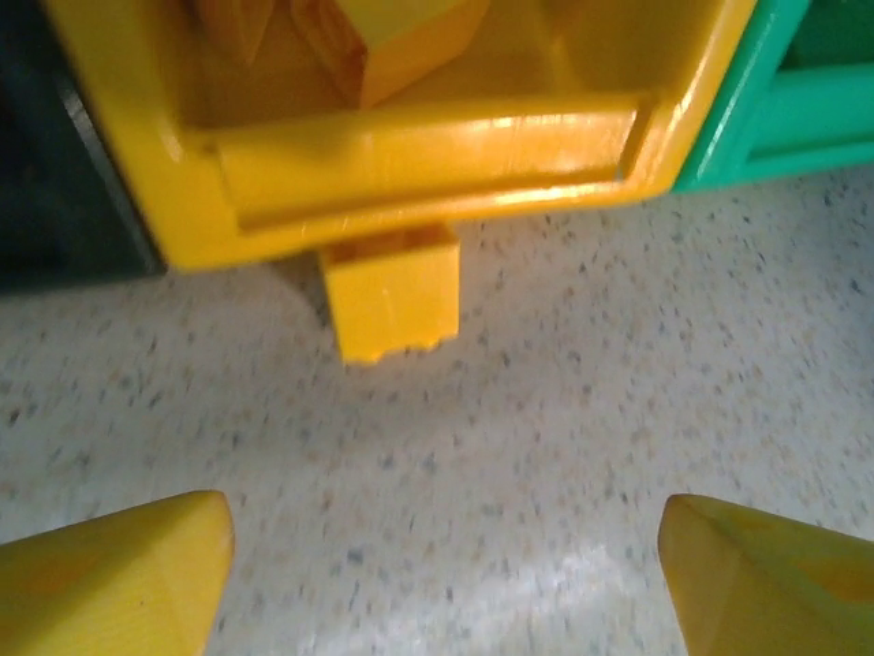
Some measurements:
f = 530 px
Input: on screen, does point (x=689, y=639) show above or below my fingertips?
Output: Below.
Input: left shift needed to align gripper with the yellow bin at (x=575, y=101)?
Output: No.
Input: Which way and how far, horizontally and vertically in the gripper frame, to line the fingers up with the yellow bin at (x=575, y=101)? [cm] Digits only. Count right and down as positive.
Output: [2.8, -6.4]
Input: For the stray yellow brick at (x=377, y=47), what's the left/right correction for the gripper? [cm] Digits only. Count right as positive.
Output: -1.6
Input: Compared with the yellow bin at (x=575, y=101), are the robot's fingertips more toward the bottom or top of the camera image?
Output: Bottom.
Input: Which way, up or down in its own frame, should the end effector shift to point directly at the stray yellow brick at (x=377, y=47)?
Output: up
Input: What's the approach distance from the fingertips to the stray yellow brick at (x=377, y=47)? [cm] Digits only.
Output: 6.5
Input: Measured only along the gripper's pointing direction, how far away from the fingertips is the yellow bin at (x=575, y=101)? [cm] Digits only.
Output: 5.8
